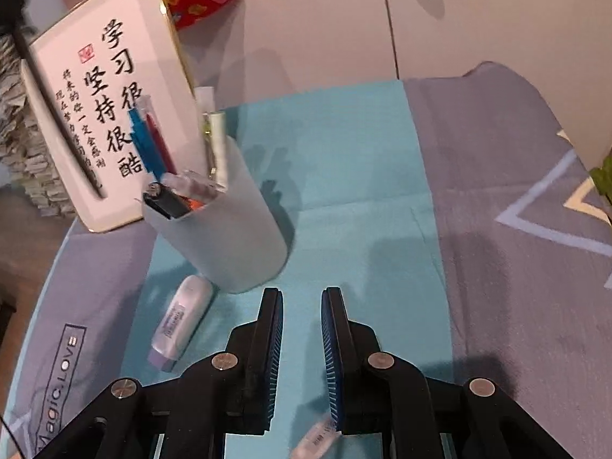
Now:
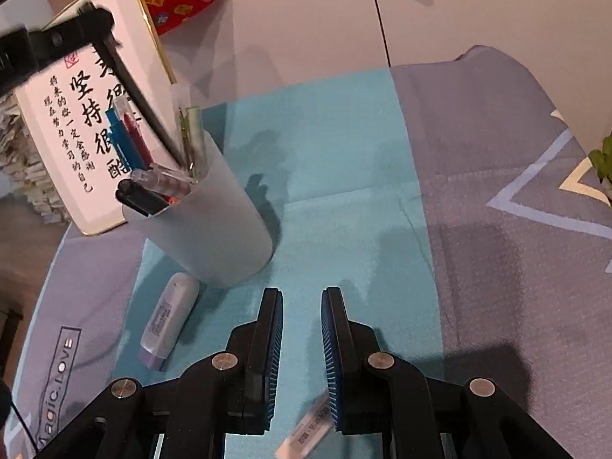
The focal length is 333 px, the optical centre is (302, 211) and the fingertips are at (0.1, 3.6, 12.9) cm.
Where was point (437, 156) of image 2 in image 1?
[448, 170]
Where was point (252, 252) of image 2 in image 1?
[267, 257]
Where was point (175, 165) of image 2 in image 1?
[196, 168]
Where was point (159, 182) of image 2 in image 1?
[188, 188]
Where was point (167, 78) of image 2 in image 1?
[186, 81]
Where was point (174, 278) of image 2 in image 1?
[188, 281]
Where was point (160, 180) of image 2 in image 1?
[189, 185]
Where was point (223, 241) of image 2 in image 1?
[242, 246]
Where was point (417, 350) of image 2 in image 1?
[428, 357]
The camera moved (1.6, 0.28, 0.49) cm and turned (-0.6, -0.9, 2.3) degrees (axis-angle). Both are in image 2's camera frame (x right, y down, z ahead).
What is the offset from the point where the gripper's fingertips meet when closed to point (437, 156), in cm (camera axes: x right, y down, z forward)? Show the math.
Match in image 1: (448, 170)
Lens distortion: too large to triangulate
Depth: about 25.5 cm
Right of the camera: about 11.1 cm
Down from the camera: about -4.5 cm
From the fingertips = (right, down, depth) - fingertips = (11.1, -4.5, 25.5) - (0.1, 3.6, 12.9) = (11.0, -8.1, 12.6) cm
Would the fingertips close on that exact spot? no
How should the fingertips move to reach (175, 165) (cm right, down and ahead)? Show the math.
Match in image 1: (196, 168)
Lens distortion: too large to triangulate
Depth: about 20.7 cm
Right of the camera: about -8.3 cm
Down from the camera: about -3.1 cm
From the fingertips = (right, down, depth) - fingertips = (-8.3, -3.1, 20.7) - (0.1, 3.6, 12.9) = (-8.4, -6.7, 7.8) cm
Would the fingertips close on that exact spot? no
